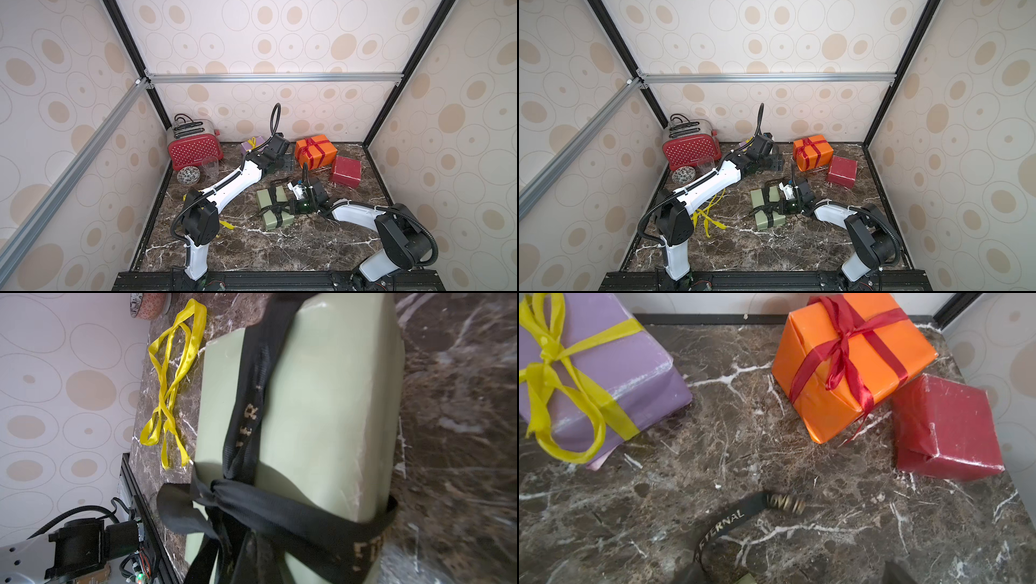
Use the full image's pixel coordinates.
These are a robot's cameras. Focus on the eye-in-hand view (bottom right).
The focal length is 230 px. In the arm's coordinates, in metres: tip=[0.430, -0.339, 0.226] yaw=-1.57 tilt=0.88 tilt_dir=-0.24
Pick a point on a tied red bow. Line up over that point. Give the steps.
Tied red bow: at (843, 343)
Going straight down, the gripper lands at: (743, 554)
Gap right in the picture ≈ 0.085 m
Gap up in the picture ≈ 0.212 m
Picture right, in the arm's axes = (cos(yaw), sin(yaw)) = (cos(-1.57), sin(-1.57)) = (0.001, -1.000)
Picture up, in the arm's axes = (-sin(yaw), cos(yaw)) = (1.000, 0.001)
Move = gap right × picture right + gap up × picture up = 0.085 × (0.001, -1.000) + 0.212 × (1.000, 0.001) = (0.212, -0.085) m
Target = tip + move = (0.430, -0.339) + (0.212, -0.085) = (0.642, -0.424) m
Distance to move = √(0.212² + (-0.085)²) = 0.228 m
Lined up before moving (within 0.02 m)? 0.228 ≥ 0.02, so no
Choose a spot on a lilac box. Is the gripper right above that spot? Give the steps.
Lilac box: at (606, 364)
Going straight down, the gripper lands at: (743, 554)
Gap right in the picture ≈ -0.154 m
Gap up in the picture ≈ 0.166 m
Picture right, in the arm's axes = (cos(yaw), sin(yaw)) = (cos(-1.57), sin(-1.57)) = (0.001, -1.000)
Picture up, in the arm's axes = (-sin(yaw), cos(yaw)) = (1.000, 0.001)
Move = gap right × picture right + gap up × picture up = -0.154 × (0.001, -1.000) + 0.166 × (1.000, 0.001) = (0.166, 0.154) m
Target = tip + move = (0.430, -0.339) + (0.166, 0.154) = (0.596, -0.185) m
Distance to move = √(0.166² + 0.154²) = 0.226 m
Lined up (within 0.02 m)? 0.226 ≥ 0.02, so no
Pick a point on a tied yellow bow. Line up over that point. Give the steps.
Tied yellow bow: at (553, 357)
Going straight down, the gripper lands at: (743, 554)
Gap right in the picture ≈ -0.191 m
Gap up in the picture ≈ 0.158 m
Picture right, in the arm's axes = (cos(yaw), sin(yaw)) = (cos(-1.57), sin(-1.57)) = (0.001, -1.000)
Picture up, in the arm's axes = (-sin(yaw), cos(yaw)) = (1.000, 0.001)
Move = gap right × picture right + gap up × picture up = -0.191 × (0.001, -1.000) + 0.158 × (1.000, 0.001) = (0.158, 0.191) m
Target = tip + move = (0.430, -0.339) + (0.158, 0.191) = (0.588, -0.148) m
Distance to move = √(0.158² + 0.191²) = 0.248 m
Lined up before moving (within 0.02 m)? 0.248 ≥ 0.02, so no
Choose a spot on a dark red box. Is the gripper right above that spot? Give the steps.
Dark red box: at (945, 426)
Going straight down, the gripper lands at: (743, 554)
Gap right in the picture ≈ 0.270 m
Gap up in the picture ≈ 0.159 m
Picture right, in the arm's axes = (cos(yaw), sin(yaw)) = (cos(-1.57), sin(-1.57)) = (0.001, -1.000)
Picture up, in the arm's axes = (-sin(yaw), cos(yaw)) = (1.000, 0.001)
Move = gap right × picture right + gap up × picture up = 0.270 × (0.001, -1.000) + 0.159 × (1.000, 0.001) = (0.159, -0.270) m
Target = tip + move = (0.430, -0.339) + (0.159, -0.270) = (0.589, -0.609) m
Distance to move = √(0.159² + (-0.270)²) = 0.313 m
Lined up (within 0.02 m)? 0.313 ≥ 0.02, so no
